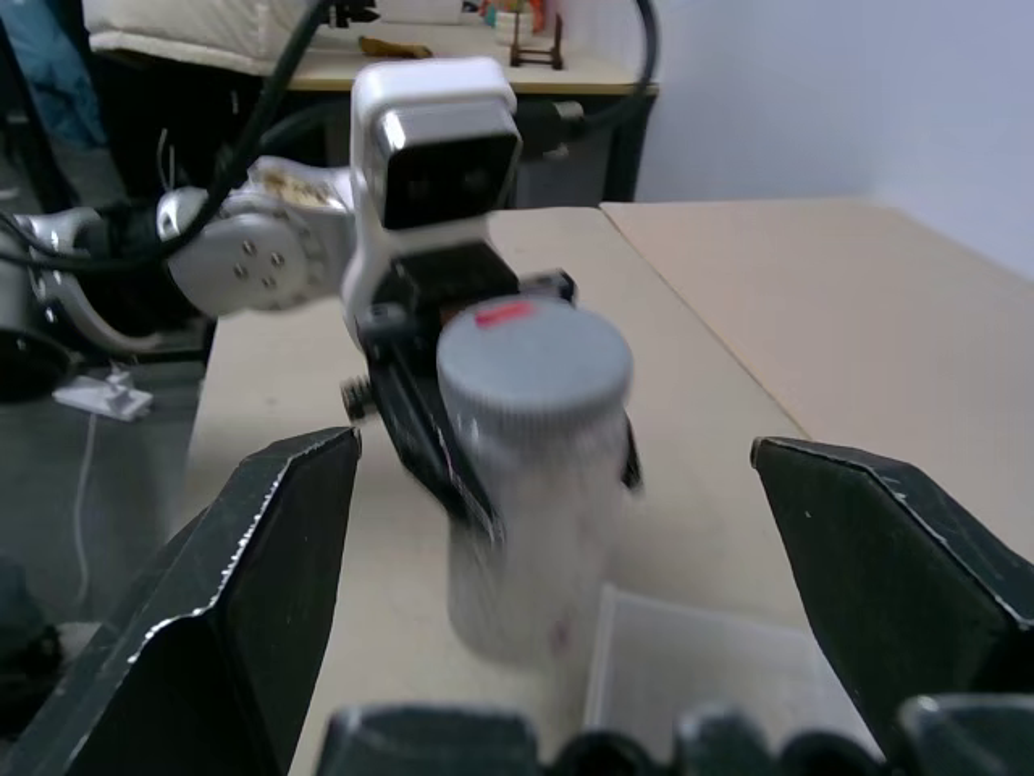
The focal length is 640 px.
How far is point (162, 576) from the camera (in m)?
0.061
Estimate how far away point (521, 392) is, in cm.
14.9
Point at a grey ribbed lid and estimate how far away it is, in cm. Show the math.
Position in the image: (525, 362)
Edge pixels: (438, 362), (630, 362)
Size in pixels = 630 - 438 = 192 px
Physical size ≈ 4.9 cm
Depth = focal length * physical size / size in pixels = 640 * 4.9 / 192 = 16.3 cm
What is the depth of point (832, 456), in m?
0.084
